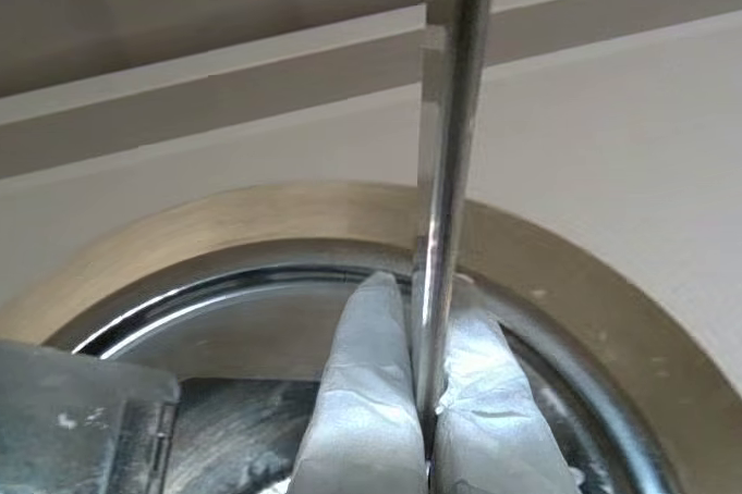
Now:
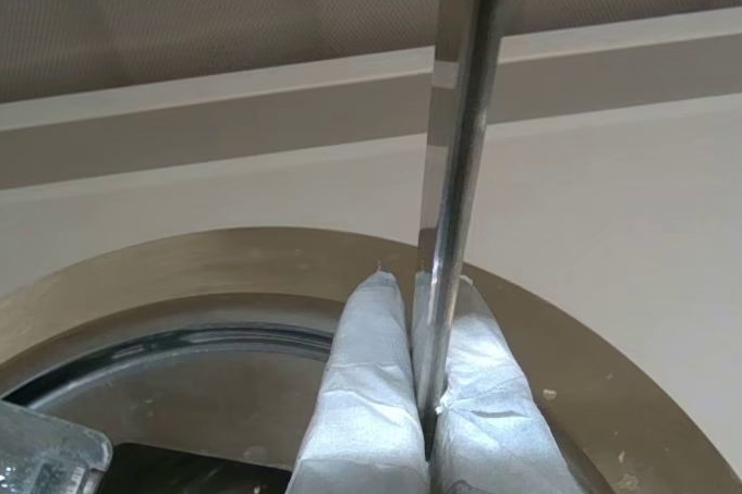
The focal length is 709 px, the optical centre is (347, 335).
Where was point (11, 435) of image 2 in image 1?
[94, 382]
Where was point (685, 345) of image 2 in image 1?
[636, 255]
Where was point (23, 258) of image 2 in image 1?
[38, 240]
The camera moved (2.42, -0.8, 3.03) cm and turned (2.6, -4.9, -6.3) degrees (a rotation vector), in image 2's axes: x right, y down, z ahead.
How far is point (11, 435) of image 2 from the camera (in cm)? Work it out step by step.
Match in image 1: (94, 382)
Lens distortion: small
Corrected for the turn = (94, 382) rotated by (-2.6, 4.9, 6.3) degrees = (154, 389)
Shift in x = 154 - 11 = 143 px
Pixels from centre = 154 - 347 = -193 px
Depth = (focal length * move right - pixels from centre * move ahead) / shift = (709 * 2.42 - (-193) * 3.03) / 143 = (1715.78 - (-584.79)) / 143 = 2300.57 / 143 = 16.1 cm
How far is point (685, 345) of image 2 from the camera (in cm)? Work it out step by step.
Match in image 1: (636, 255)
Lens distortion: small
Corrected for the turn = (636, 255) rotated by (-2.6, 4.9, 6.3) degrees = (714, 322)
Shift in x = 714 - 685 = 29 px
Pixels from centre = 714 - 347 = 367 px
Depth = (focal length * move right - pixels from centre * move ahead) / shift = (709 * 2.42 - 367 * 3.03) / 29 = (1715.78 - 1112.01) / 29 = 603.77 / 29 = 20.8 cm
